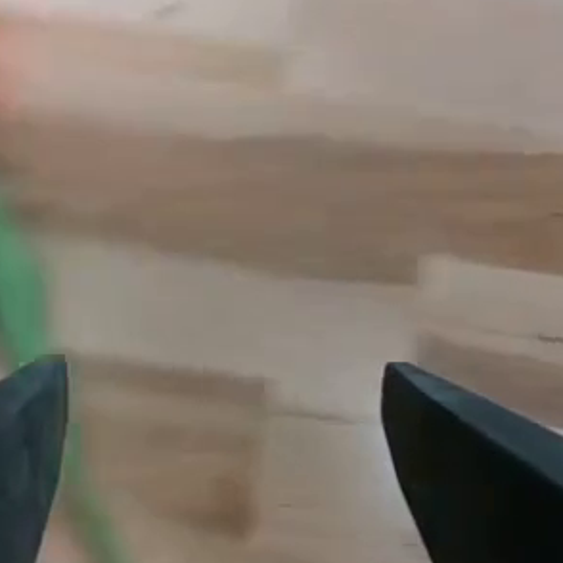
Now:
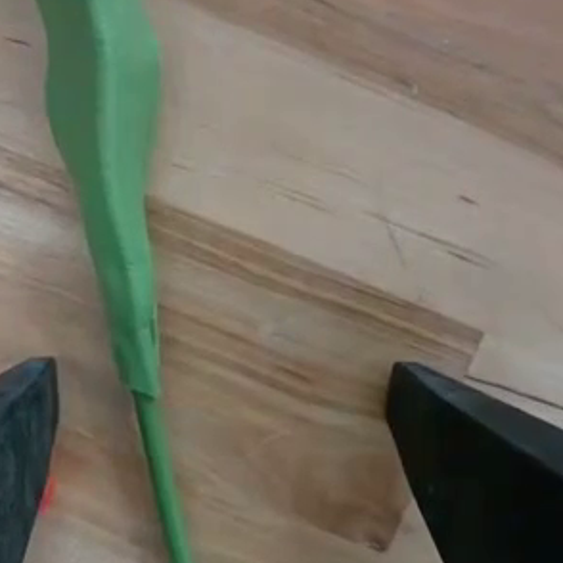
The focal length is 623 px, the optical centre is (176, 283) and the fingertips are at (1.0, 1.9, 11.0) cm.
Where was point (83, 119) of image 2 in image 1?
out of view
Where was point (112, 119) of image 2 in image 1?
[12, 313]
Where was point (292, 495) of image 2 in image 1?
[180, 511]
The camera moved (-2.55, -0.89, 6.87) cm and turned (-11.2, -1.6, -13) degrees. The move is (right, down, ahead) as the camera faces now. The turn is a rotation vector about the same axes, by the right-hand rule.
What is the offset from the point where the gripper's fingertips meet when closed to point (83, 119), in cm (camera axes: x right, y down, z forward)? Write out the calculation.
In image 1: out of view, so can't triangulate
Depth ≈ 9.5 cm
Right of the camera = (x - centre x) · depth / focal length = (83 - 176) · 9.5 / 623 = -1.4 cm
Down from the camera = (y - centre y) · depth / focal length = (119 - 283) · 9.5 / 623 = -2.5 cm
From the fingertips = (right, down, depth) - fingertips = (-1.4, -2.5, 9.5) - (1.0, 1.9, 11.0) = (-2.4, -4.4, -1.5) cm
If I closed now, would that point be between the fingertips? no
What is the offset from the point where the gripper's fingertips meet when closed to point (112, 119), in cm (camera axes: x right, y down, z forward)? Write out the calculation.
In image 1: (12, 313)
Lens distortion: small
Corrected for the turn = (12, 313) rotated by (11.2, 1.6, 13) degrees = (39, 155)
Parallax in x = 39 - 112 = -73 px
Pixels from centre = 39 - 176 = -137 px
Depth = (focal length · move right - pixels from centre · move ahead) / parallax = (623 · (-2.55) - (-137) · 6.87) / (-73) = (-1588.65 - (-941.19)) / (-73) = -647.46 / (-73) = 8.9 cm
Right of the camera = (x - centre x) · depth / focal length = (112 - 176) · 8.9 / 623 = -0.9 cm
Down from the camera = (y - centre y) · depth / focal length = (119 - 283) · 8.9 / 623 = -2.3 cm
From the fingertips = (right, down, depth) - fingertips = (-0.9, -2.3, 8.9) - (1.0, 1.9, 11.0) = (-1.9, -4.2, -2.1) cm
If I closed now, would that point be between the fingertips? no
